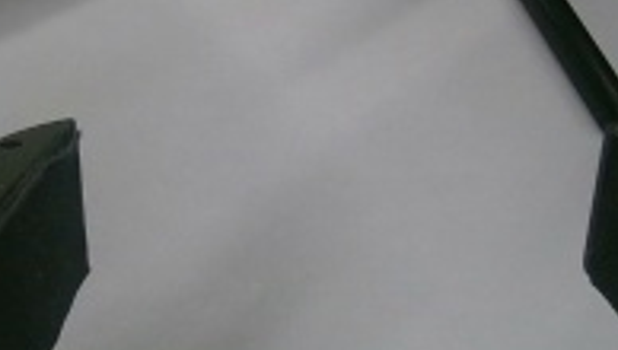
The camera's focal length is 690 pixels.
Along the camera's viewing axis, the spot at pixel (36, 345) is 0.08 metres out.
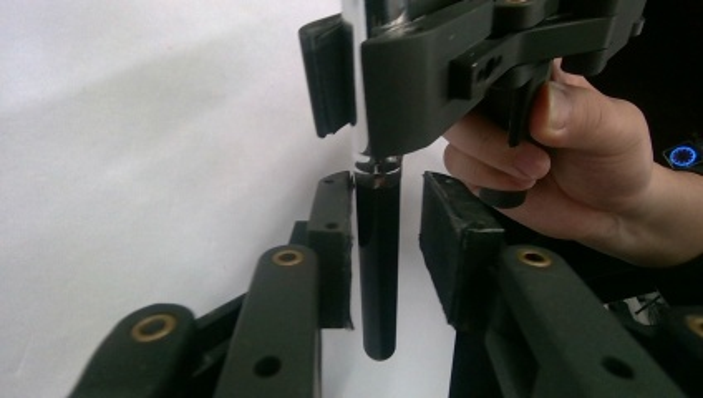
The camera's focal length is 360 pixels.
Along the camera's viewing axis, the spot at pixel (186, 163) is 0.16 metres out.
